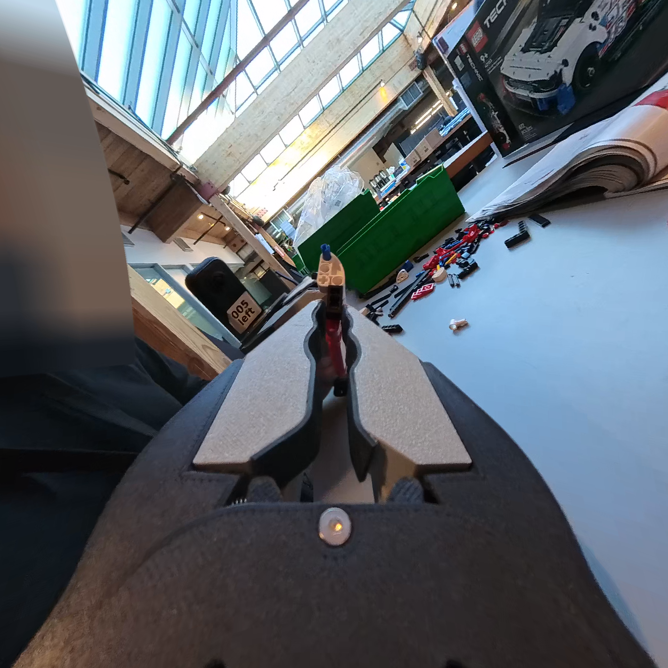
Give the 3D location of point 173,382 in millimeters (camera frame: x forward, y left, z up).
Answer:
(378, 216, -65)

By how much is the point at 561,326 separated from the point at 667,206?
4.87 inches

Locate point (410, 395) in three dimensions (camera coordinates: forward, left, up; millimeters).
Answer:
(82, -23, -18)

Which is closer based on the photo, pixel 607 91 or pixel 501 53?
pixel 607 91

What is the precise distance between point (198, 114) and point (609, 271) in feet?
19.05

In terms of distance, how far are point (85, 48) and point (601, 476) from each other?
17.700 feet

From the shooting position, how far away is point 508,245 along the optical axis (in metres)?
0.31

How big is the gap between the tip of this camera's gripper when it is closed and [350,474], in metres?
0.14

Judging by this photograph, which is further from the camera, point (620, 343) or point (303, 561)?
point (620, 343)

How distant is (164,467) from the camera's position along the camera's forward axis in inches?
2.47

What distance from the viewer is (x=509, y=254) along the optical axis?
30.4cm

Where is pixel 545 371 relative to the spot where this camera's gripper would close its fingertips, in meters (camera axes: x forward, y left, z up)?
(0.013, -0.125, -0.036)

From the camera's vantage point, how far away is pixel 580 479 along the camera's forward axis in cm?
11.5

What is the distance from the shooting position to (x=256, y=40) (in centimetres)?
467.8

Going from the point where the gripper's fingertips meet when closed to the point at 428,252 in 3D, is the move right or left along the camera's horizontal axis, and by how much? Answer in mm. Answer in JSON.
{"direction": "right", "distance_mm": 179}

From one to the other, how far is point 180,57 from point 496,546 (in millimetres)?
6329

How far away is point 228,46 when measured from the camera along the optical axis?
458.9 centimetres

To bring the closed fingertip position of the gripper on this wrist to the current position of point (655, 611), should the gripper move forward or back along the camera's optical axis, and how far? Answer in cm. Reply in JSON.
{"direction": "back", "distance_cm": 7.2}

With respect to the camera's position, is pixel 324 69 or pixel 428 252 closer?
pixel 428 252

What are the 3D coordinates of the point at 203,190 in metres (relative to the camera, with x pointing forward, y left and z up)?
(4.890, 2.286, 2.498)

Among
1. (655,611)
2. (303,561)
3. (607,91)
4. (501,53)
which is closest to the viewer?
(303,561)

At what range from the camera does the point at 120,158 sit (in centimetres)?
355.0

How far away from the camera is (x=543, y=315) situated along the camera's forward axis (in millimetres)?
200

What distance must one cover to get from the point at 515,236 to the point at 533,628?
1.146 feet

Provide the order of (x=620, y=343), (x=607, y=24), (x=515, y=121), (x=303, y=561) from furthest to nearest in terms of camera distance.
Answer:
1. (x=515, y=121)
2. (x=607, y=24)
3. (x=620, y=343)
4. (x=303, y=561)

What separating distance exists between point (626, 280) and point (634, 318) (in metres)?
0.04

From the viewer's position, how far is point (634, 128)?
0.21 m
